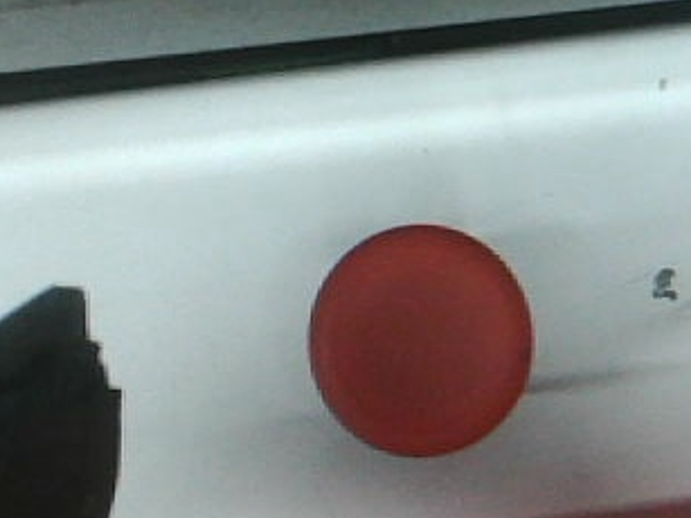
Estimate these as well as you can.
Is the spot at pixel column 426, row 282 more remote from the camera than the spot at pixel column 131, row 300? (Y/N) Answer: N
Straight-line distance, the spot at pixel column 212, row 300 to the spot at pixel column 30, row 424? Answer: Around 17.5cm, point to point.
In this picture, how far from the camera is the spot at pixel column 30, row 424? Answer: It's 9.1cm away.
If I'm looking through this camera, how far away is the spot at pixel column 275, row 88? Answer: It's roughly 27.3cm from the lens.
If you measured straight from the spot at pixel column 131, row 300 to the spot at pixel column 426, row 282 with a ruler, what would you get? Answer: About 9.8cm apart.
